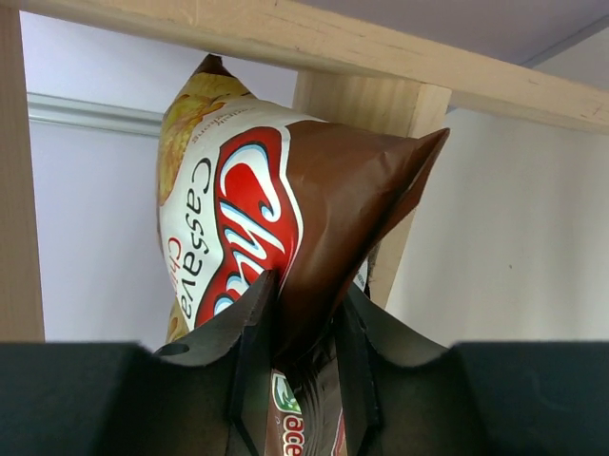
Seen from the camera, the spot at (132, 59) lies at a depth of 39.4 cm.
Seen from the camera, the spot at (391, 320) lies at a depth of 9.4 cm.
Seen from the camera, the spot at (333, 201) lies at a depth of 10.6 cm.
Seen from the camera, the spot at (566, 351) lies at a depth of 3.3 cm.
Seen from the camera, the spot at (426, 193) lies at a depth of 48.7 cm.
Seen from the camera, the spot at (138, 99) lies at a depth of 48.8 cm.
